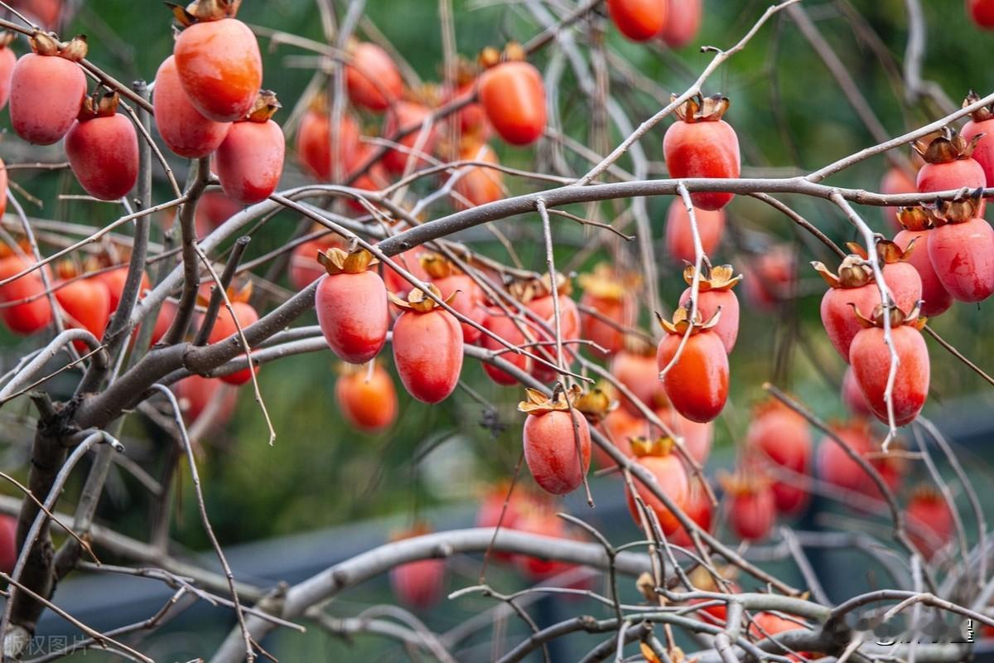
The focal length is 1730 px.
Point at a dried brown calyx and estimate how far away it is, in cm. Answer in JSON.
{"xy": [894, 317], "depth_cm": 62.7}
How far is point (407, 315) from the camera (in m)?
0.683
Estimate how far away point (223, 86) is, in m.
0.610
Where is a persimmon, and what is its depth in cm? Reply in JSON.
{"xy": [880, 364], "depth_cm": 62.1}
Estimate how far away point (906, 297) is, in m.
0.635
